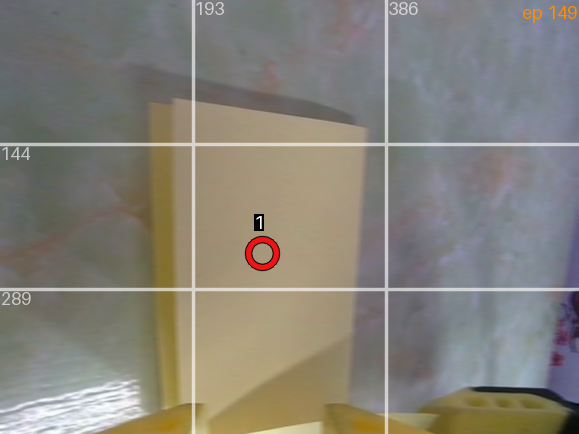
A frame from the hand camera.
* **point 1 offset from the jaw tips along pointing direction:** 0.06 metres.
